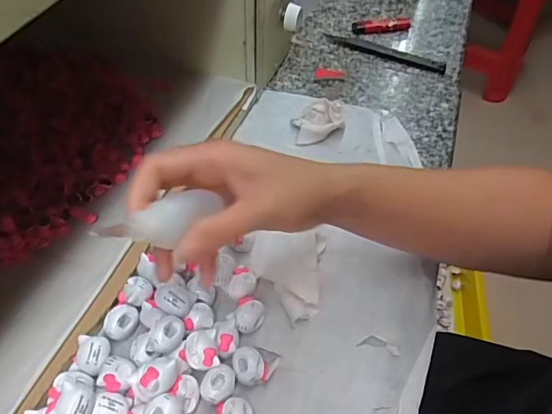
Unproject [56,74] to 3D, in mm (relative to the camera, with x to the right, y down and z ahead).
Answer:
(-217, -131, 476)

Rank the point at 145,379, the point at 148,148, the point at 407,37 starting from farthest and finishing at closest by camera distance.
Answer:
the point at 407,37
the point at 148,148
the point at 145,379

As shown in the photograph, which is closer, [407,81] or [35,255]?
[35,255]

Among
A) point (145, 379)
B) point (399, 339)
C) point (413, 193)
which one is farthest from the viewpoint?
point (399, 339)

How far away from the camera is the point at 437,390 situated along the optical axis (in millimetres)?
420

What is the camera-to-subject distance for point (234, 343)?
1.037ft

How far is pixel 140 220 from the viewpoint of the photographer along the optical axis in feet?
0.762

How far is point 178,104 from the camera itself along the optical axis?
0.475 meters

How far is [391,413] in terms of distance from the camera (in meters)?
0.311

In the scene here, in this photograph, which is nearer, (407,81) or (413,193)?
(413,193)

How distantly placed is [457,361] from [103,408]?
342mm

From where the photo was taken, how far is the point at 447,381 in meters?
0.426

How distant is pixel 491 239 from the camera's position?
0.338 metres

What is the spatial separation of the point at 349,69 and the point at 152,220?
415 mm

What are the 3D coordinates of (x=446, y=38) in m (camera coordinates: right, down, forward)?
(0.244, -0.240, 0.676)

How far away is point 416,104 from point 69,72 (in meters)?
0.376

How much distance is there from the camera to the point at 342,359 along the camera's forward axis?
329 millimetres

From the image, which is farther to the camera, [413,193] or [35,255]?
[35,255]

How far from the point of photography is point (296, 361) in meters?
0.326

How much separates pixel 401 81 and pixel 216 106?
241 millimetres

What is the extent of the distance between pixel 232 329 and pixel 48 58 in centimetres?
35.1

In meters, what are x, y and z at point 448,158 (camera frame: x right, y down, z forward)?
(0.181, -0.050, 0.488)

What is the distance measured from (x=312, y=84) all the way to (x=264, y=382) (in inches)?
14.07
